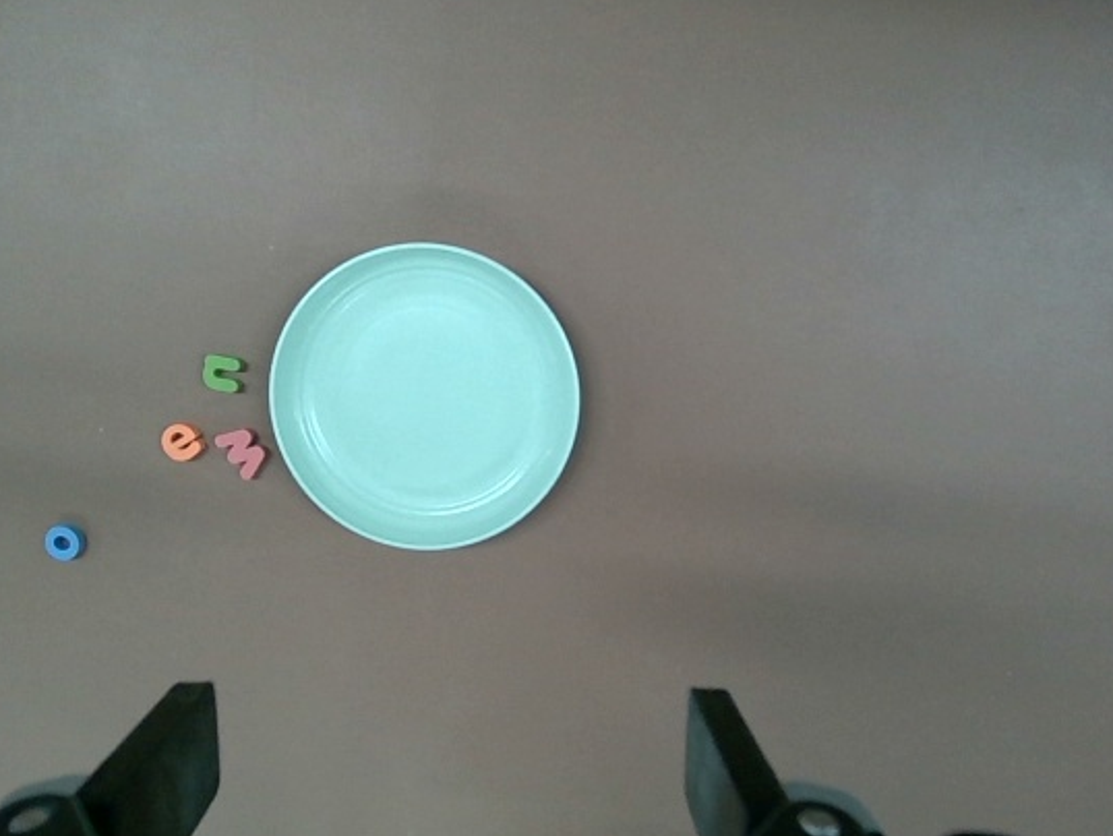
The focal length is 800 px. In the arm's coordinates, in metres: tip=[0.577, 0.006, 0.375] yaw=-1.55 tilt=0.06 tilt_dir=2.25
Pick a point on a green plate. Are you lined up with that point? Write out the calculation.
Green plate: pixel (425, 396)
Spot straight below the gripper: (516, 420)
Gap right in the image ≈ -0.061 m
Gap up in the image ≈ 0.016 m
Image right, in the arm's axes = (cos(yaw), sin(yaw)) = (cos(-1.55), sin(-1.55)) = (0.021, -1.000)
Image up, in the arm's axes = (-sin(yaw), cos(yaw)) = (1.000, 0.021)
Move = gap right × image right + gap up × image up = -0.061 × (0.021, -1.000) + 0.016 × (1.000, 0.021) = (0.015, 0.061) m
New position = tip + move = (0.577, 0.006) + (0.015, 0.061) = (0.592, 0.067) m
Distance to move = √(0.015² + 0.061²) = 0.063 m
Lined up (within 0.02 m)? 0.063 ≥ 0.02, so no
